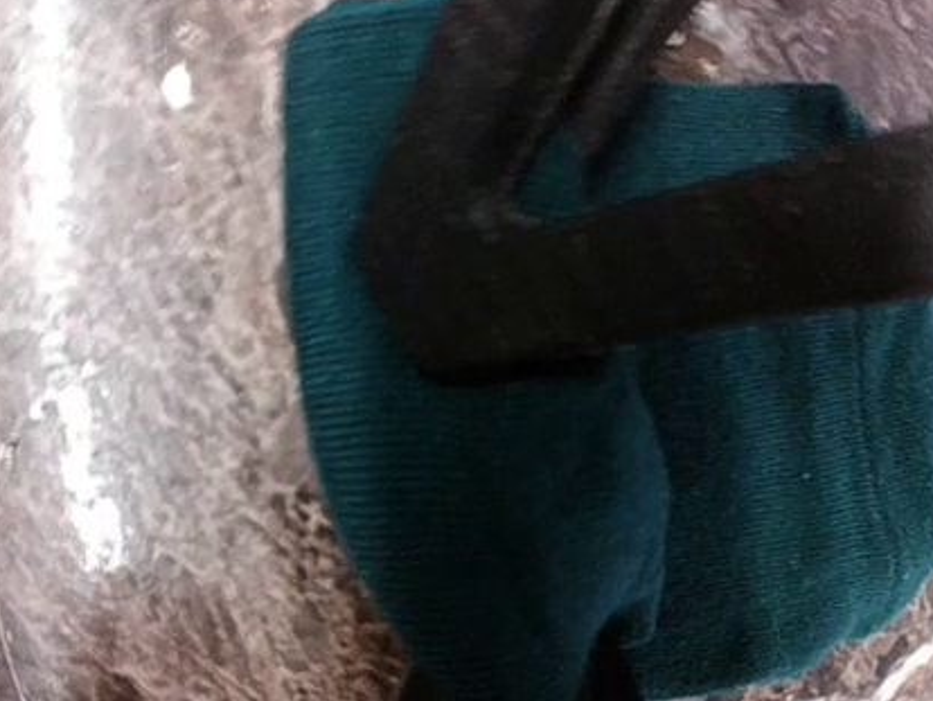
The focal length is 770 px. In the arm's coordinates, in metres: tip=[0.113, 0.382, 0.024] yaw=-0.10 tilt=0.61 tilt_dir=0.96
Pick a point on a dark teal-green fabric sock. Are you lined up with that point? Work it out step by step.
Dark teal-green fabric sock: at (731, 499)
Going straight down, the gripper lands at: (515, 657)
Offset right in the image ≈ 0.033 m
Offset up in the image ≈ 0.014 m
Image right, in the arm's axes = (cos(yaw), sin(yaw)) = (cos(-0.10), sin(-0.10)) = (0.995, -0.100)
Image up, in the arm's axes = (-sin(yaw), cos(yaw)) = (0.100, 0.995)
Move = offset right × image right + offset up × image up = 0.033 × (0.995, -0.100) + 0.014 × (0.100, 0.995) = (0.034, 0.011) m
New position = tip + move = (0.113, 0.382) + (0.034, 0.011) = (0.147, 0.393) m
Length of the move = √(0.034² + 0.011²) = 0.036 m
Lined up (within 0.02 m)? 0.036 ≥ 0.02, so no
